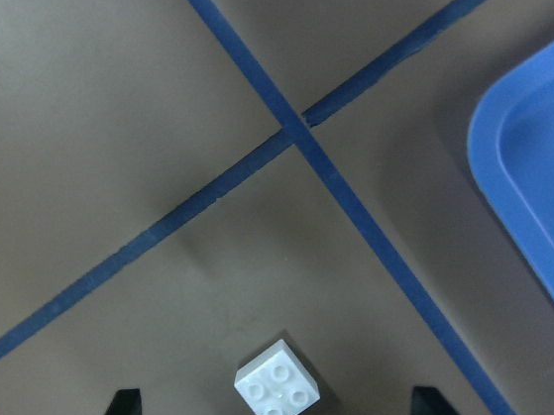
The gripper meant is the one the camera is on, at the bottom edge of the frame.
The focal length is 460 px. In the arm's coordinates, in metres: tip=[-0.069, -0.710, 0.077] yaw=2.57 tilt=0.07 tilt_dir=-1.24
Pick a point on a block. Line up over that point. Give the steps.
Block: at (277, 384)
Spot straight below the gripper: (275, 330)
Offset right in the picture ≈ 0.000 m
Offset up in the picture ≈ -0.025 m
Picture right, in the arm's axes = (cos(yaw), sin(yaw)) = (cos(2.57), sin(2.57)) = (-0.841, 0.541)
Picture up, in the arm's axes = (-sin(yaw), cos(yaw)) = (-0.541, -0.841)
Move = offset right · picture right + offset up · picture up = 0.000 · (-0.841, 0.541) + (-0.025) · (-0.541, -0.841) = (0.014, 0.021) m
New position = tip + move = (-0.069, -0.710) + (0.014, 0.021) = (-0.055, -0.689) m
Distance to move = √(0.014² + 0.021²) = 0.025 m
Lined up before moving (within 0.02 m)? 0.025 ≥ 0.02, so no
